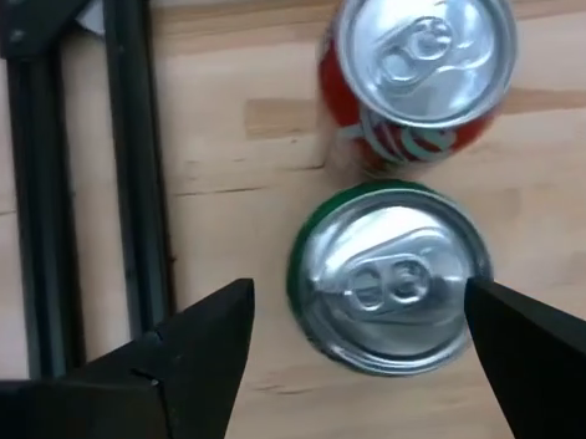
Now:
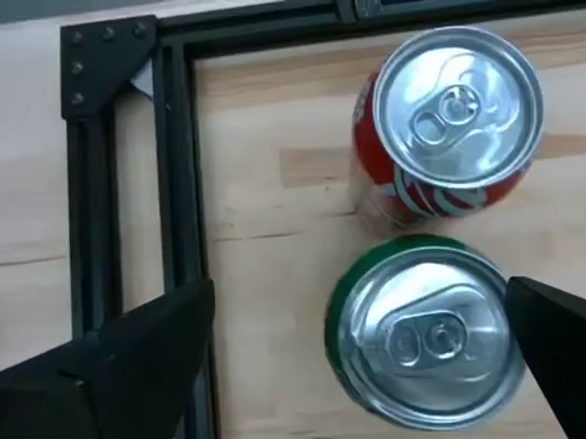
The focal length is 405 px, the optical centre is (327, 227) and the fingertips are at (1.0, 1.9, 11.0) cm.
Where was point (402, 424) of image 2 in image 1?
[363, 370]
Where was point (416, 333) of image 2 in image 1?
[380, 277]
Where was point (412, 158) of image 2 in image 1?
[379, 96]
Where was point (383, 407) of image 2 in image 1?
[344, 352]
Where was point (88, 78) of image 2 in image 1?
[29, 13]
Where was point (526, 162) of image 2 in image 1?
[499, 102]
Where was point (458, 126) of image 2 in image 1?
[428, 61]
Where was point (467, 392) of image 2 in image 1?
[428, 337]
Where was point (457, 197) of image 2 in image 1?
[425, 138]
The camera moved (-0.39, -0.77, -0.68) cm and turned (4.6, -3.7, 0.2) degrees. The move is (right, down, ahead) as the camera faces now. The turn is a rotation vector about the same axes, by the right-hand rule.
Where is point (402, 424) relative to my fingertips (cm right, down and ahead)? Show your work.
Same point in image 1: (363, 370)
Lens distortion: small
With the camera's turn undone = (363, 370) rotated by (-4.6, 3.7, -0.2) degrees = (392, 409)
Disparity in y = 409 - 424 = -15 px
Pixels from centre = 409 - 227 = 182 px
Depth = (focal length * move down - pixels from centre * move ahead) / disparity = (405 * (-0.77) - 182 * (-0.68)) / (-15) = (-311.85 - (-123.76)) / (-15) = -188.09 / (-15) = 12.5 cm
Right of the camera = (x - centre x) * depth / focal length = (402 - 327) * 12.5 / 405 = 2.3 cm
Down from the camera = (y - centre y) * depth / focal length = (424 - 227) * 12.5 / 405 = 6.1 cm
From the fingertips = (right, down, depth) - fingertips = (2.3, 6.1, 12.5) - (1.0, 1.9, 11.0) = (1.3, 4.2, 1.5) cm
Would the fingertips close on that exact spot? no
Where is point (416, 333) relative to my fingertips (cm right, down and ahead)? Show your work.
Same point in image 1: (380, 277)
Lens distortion: small
With the camera's turn undone = (380, 277) rotated by (-4.6, 3.7, -0.2) degrees = (408, 311)
Disparity in y = 311 - 333 = -22 px
Pixels from centre = 311 - 227 = 84 px
Depth = (focal length * move down - pixels from centre * move ahead) / disparity = (405 * (-0.77) - 84 * (-0.68)) / (-22) = (-311.85 - (-57.12)) / (-22) = -254.73 / (-22) = 11.6 cm
Right of the camera = (x - centre x) * depth / focal length = (416 - 327) * 11.6 / 405 = 2.5 cm
Down from the camera = (y - centre y) * depth / focal length = (333 - 227) * 11.6 / 405 = 3.0 cm
From the fingertips = (right, down, depth) - fingertips = (2.5, 3.0, 11.6) - (1.0, 1.9, 11.0) = (1.5, 1.1, 0.6) cm
Would the fingertips close on that exact spot? maybe
